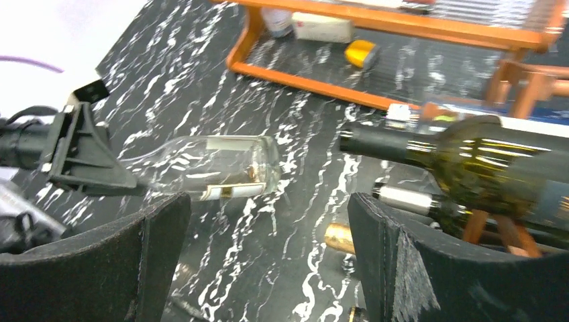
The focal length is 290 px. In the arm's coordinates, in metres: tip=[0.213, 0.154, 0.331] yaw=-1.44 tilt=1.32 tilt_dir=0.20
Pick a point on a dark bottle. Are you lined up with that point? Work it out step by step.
Dark bottle: at (496, 166)
Going straight down, the gripper lands at: (333, 263)
Gap right in the picture ≈ 0.143 m
Gap up in the picture ≈ 0.035 m
Picture right, in the arm's axes = (cos(yaw), sin(yaw)) = (cos(-1.44), sin(-1.44)) = (0.130, -0.991)
Picture up, in the arm's axes = (-sin(yaw), cos(yaw)) = (0.991, 0.130)
Move = gap right * picture right + gap up * picture up = 0.143 * (0.130, -0.991) + 0.035 * (0.991, 0.130) = (0.053, -0.137) m
Target = tip + move = (0.213, 0.154) + (0.053, -0.137) = (0.266, 0.017) m
Distance to move = sqrt(0.053^2 + (-0.137)^2) = 0.147 m
Lined up (within 0.02 m)? 0.147 >= 0.02, so no
